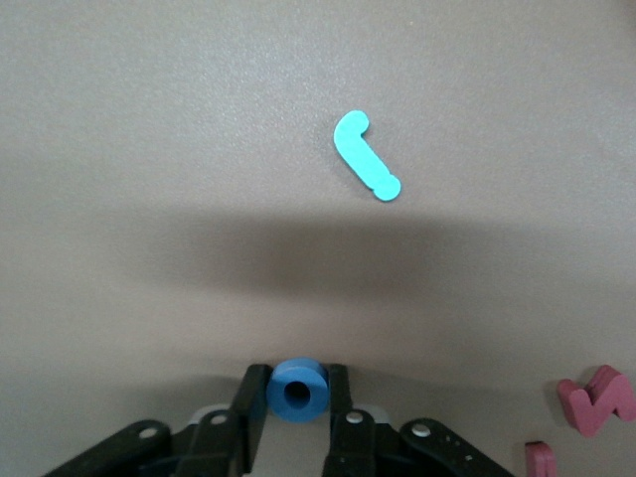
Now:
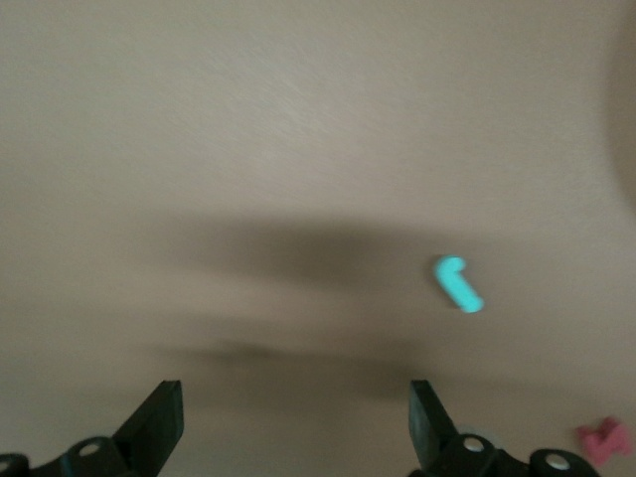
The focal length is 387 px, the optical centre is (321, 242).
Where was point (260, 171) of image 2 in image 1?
out of view
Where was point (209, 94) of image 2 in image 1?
out of view
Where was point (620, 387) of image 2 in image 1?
[620, 321]
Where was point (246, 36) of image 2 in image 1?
out of view
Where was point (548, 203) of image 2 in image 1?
[503, 29]
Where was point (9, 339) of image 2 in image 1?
out of view
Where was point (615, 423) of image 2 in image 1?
[611, 375]
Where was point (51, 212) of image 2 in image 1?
out of view
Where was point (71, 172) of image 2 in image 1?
out of view
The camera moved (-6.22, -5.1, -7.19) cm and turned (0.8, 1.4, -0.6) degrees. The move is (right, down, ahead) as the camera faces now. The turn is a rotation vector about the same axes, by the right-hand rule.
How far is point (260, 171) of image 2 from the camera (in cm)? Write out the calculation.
In image 1: out of view, so can't triangulate
Depth by eye ≈ 20.2 cm
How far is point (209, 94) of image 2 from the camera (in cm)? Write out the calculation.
In image 1: out of view, so can't triangulate
Depth by eye ≈ 19.5 cm
